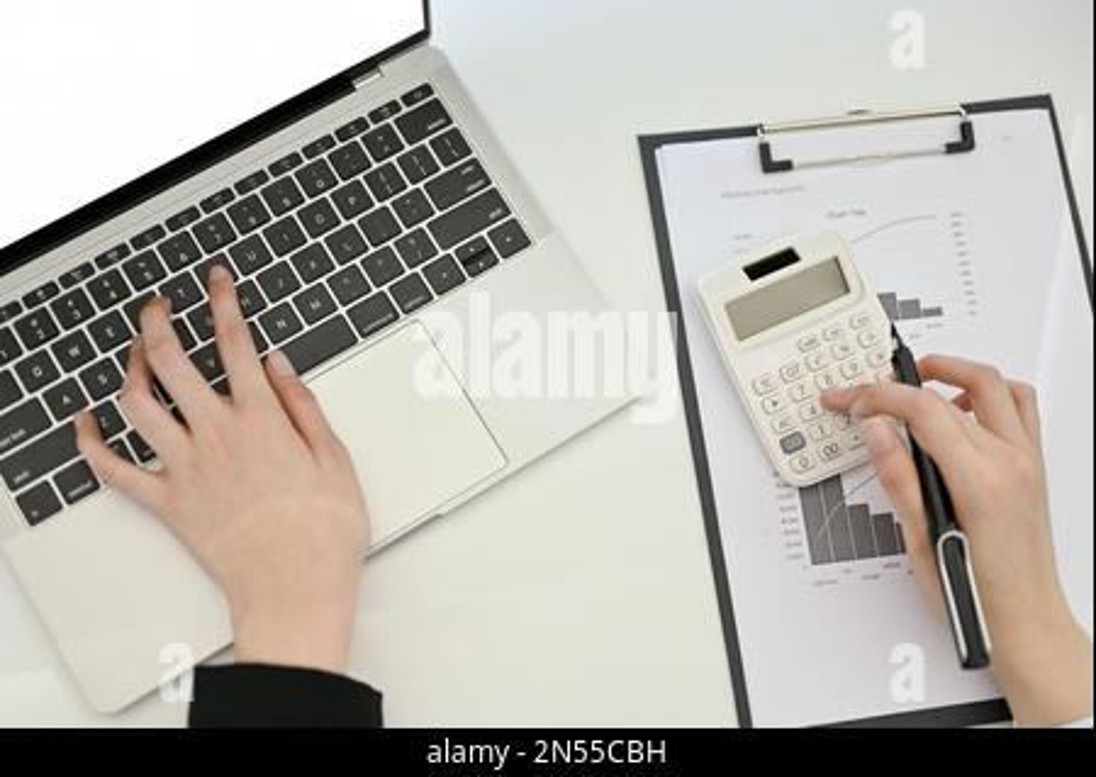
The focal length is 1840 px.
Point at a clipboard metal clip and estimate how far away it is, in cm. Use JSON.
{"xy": [863, 120], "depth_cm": 92.9}
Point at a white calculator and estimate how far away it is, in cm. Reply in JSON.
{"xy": [800, 349], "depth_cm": 87.9}
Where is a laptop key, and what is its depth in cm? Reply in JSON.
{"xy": [468, 220], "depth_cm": 89.1}
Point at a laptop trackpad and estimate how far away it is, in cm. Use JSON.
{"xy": [407, 429], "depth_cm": 86.7}
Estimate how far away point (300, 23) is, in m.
0.850
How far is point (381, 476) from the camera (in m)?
0.861
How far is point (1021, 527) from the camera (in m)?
0.841
